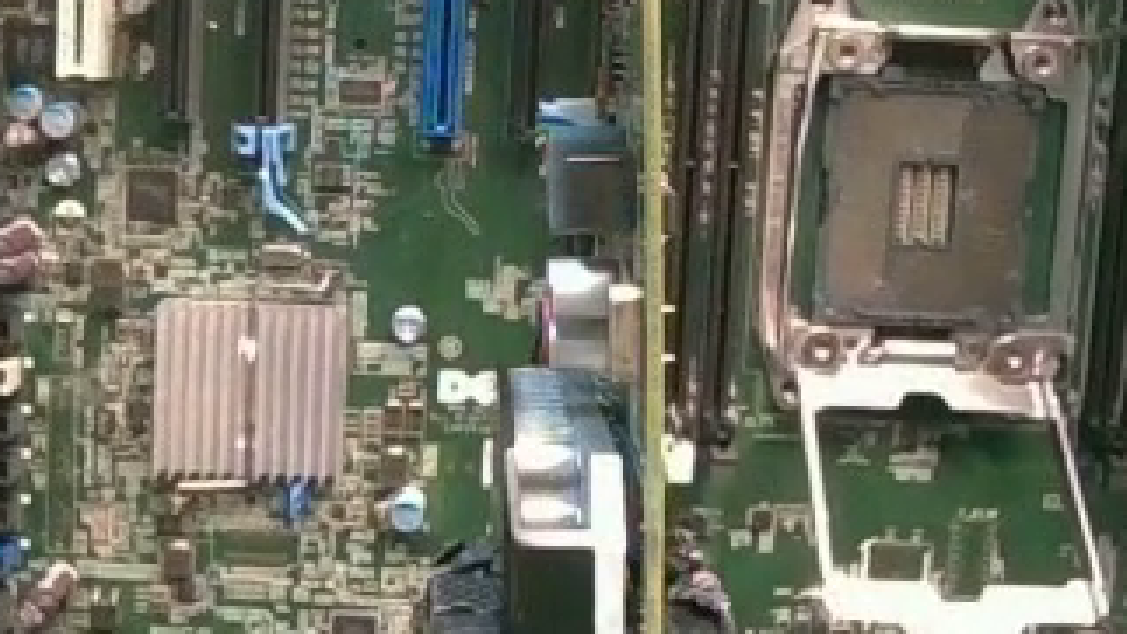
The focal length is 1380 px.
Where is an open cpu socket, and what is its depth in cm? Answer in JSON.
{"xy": [925, 190], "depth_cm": 32.8}
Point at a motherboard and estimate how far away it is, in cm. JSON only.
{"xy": [267, 68], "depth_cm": 32.0}
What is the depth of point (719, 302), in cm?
32.8
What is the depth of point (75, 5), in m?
0.308
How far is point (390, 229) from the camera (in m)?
0.327
